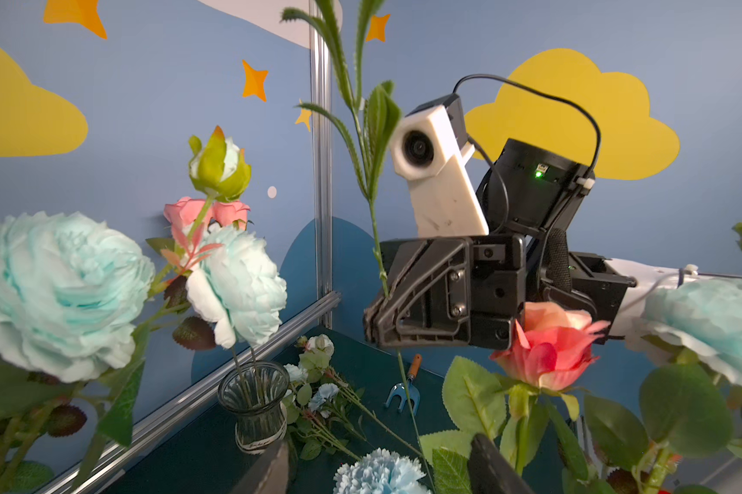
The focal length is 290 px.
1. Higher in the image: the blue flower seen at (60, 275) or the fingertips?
the blue flower seen at (60, 275)
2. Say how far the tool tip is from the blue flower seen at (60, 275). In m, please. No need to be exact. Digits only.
0.14
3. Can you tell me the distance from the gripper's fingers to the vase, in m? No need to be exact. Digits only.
0.39
